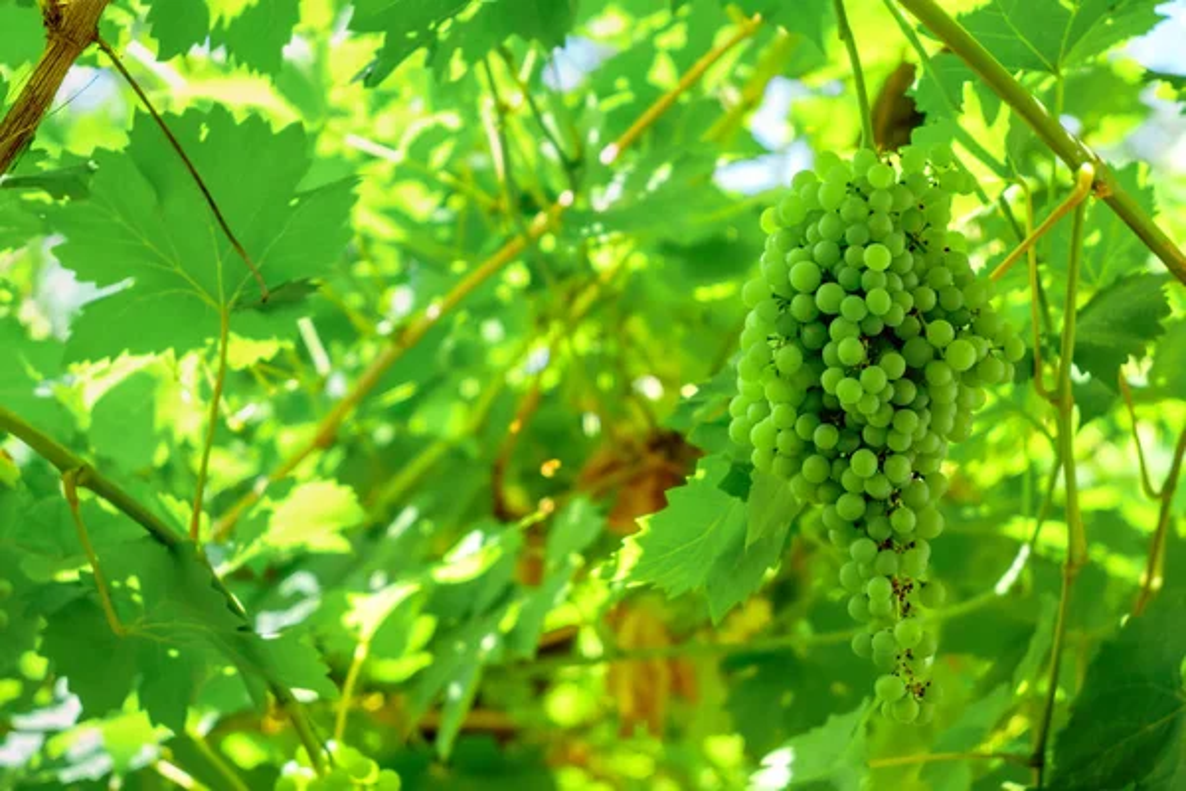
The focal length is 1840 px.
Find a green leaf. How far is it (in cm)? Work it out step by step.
Pixel: (188, 234)
Endpoints: (68, 345), (311, 161)
Span in the image = √((311 - 68)² + (345 - 161)²) = 305 px
True span ≈ 15.0 cm
Distance from the camera = focal length · true span / span in the image = 1840 · 15.0 / 305 = 90.5 cm
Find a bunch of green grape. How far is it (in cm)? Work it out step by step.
Pixel: (872, 382)
Endpoints: (860, 153), (888, 714)
Span in the image = √((888 - 860)² + (714 - 153)²) = 562 px
True span ≈ 21.6 cm
Distance from the camera = focal length · true span / span in the image = 1840 · 21.6 / 562 = 70.7 cm
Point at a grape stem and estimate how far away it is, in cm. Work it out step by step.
Pixel: (1070, 491)
Endpoints: (1038, 784), (1082, 202)
Span in the image = √((1082 - 1038)² + (784 - 202)²) = 584 px
True span ≈ 25.1 cm
Distance from the camera = focal length · true span / span in the image = 1840 · 25.1 / 584 = 79.1 cm
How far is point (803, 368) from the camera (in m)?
0.710
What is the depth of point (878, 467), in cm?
70.6
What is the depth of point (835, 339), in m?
0.696
